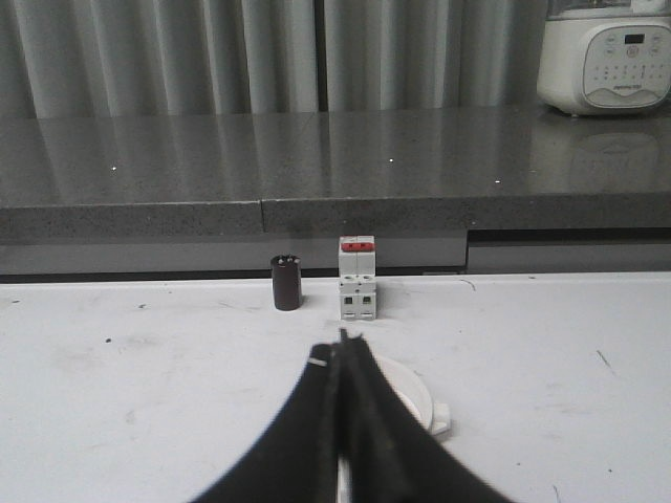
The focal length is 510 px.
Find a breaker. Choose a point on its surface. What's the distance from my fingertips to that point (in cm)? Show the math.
Where the fingertips would meet: at (345, 381), depth ≈ 11.7 cm
Breaker: at (358, 283), depth ≈ 49.2 cm
Ahead = object depth - fingertip depth = 49.2 - 11.7 = 37.5 cm
Right of the fingertips ≈ 2.2 cm
Down from the fingertips ≈ 1.0 cm
Straight-line distance = √(ahead² + right² + down²) = √(37.5² + 2.2² + 1.0²) = 37.6 cm
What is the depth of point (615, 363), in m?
0.430
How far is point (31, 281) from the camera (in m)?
0.621
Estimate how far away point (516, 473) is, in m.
0.331
